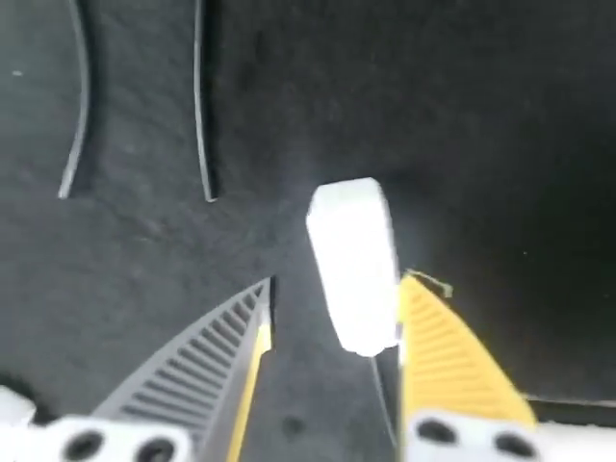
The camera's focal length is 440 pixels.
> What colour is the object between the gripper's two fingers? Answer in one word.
White
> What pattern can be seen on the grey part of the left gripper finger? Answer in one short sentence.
It has a row of parallel ridges with dark gaps between them.
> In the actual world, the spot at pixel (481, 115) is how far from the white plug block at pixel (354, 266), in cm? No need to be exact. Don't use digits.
Six centimetres
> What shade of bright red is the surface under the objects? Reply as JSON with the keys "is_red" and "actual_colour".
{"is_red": false, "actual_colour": "black"}
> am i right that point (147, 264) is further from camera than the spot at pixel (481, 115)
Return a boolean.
True
